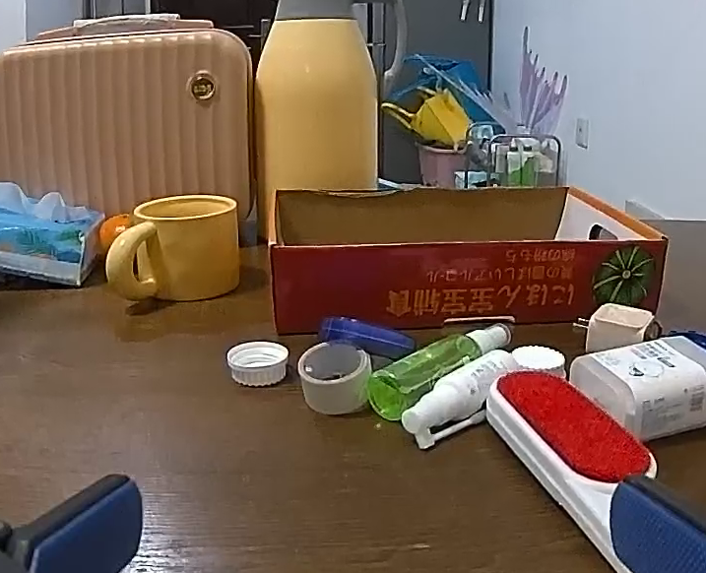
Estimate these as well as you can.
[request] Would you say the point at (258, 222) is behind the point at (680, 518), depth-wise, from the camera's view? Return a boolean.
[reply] true
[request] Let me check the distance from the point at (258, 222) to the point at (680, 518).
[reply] About 74.8 cm, straight-line.
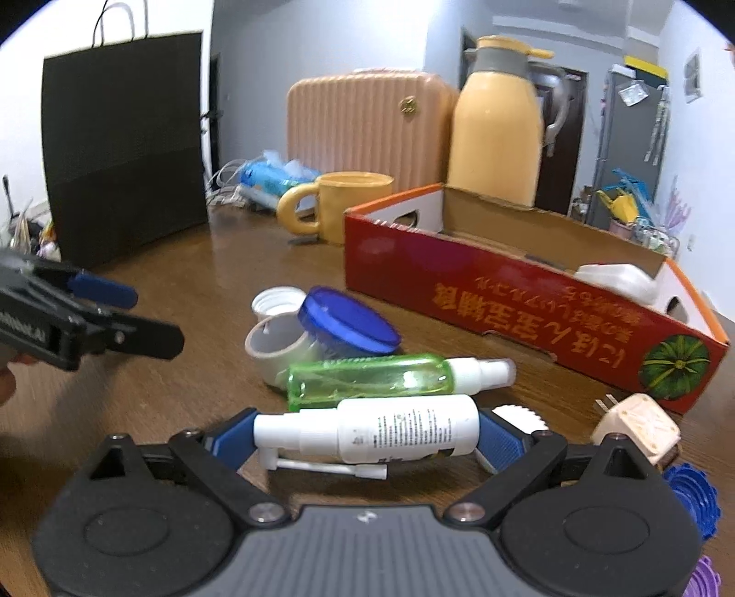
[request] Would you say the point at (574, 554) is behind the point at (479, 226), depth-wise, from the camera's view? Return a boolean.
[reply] false
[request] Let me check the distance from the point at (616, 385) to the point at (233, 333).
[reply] About 29.3 cm, straight-line.
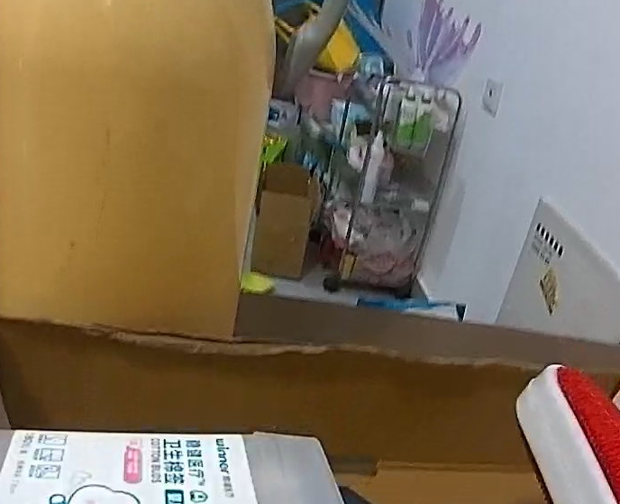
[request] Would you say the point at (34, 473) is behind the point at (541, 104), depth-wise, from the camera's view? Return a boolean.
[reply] false
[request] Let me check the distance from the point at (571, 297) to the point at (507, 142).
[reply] About 51.3 cm, straight-line.
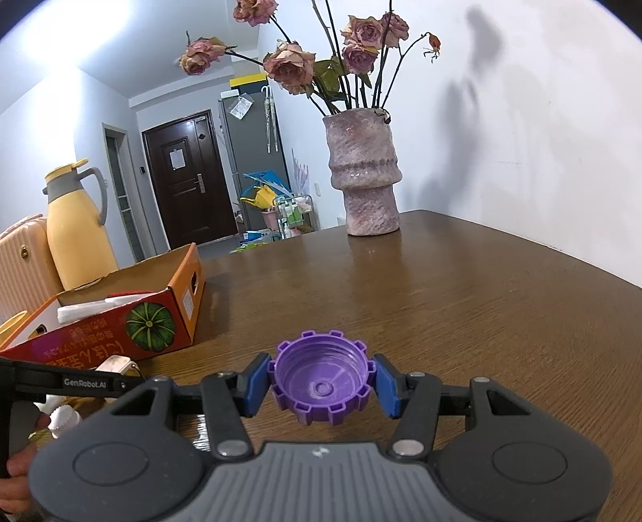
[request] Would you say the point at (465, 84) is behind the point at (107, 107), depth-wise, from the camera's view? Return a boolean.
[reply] false
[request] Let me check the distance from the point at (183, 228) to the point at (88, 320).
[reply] About 461.7 cm, straight-line.
